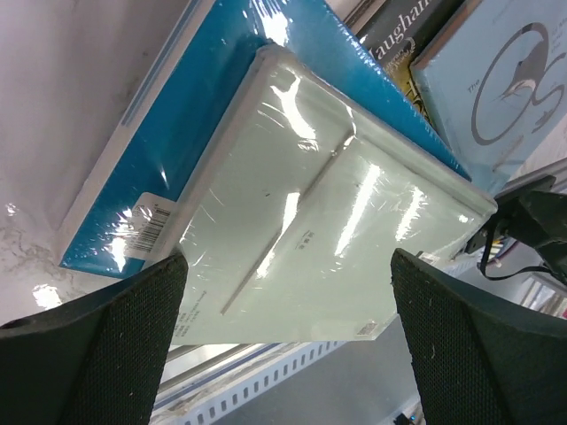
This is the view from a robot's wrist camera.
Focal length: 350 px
farthest of the surface at [493, 137] and the surface at [95, 142]: the surface at [493, 137]
depth of the surface at [531, 254]: 67.8 cm
depth of the surface at [275, 368]: 33.1 cm
